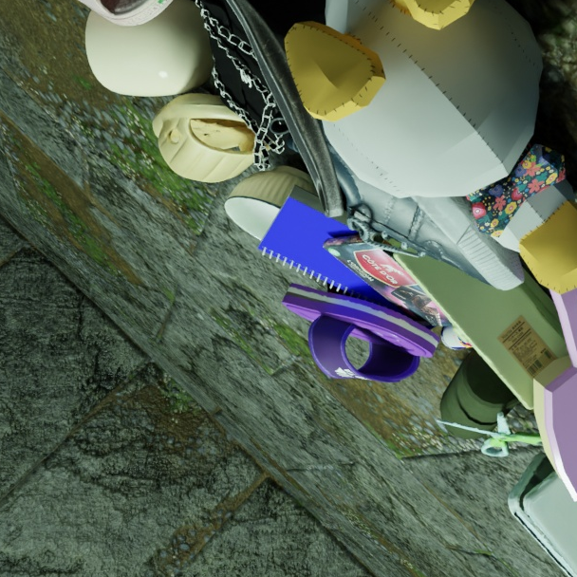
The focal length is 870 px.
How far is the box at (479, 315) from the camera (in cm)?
78.8
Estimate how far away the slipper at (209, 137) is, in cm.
90.4
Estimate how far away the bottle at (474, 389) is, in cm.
97.9
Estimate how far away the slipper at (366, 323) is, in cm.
99.0
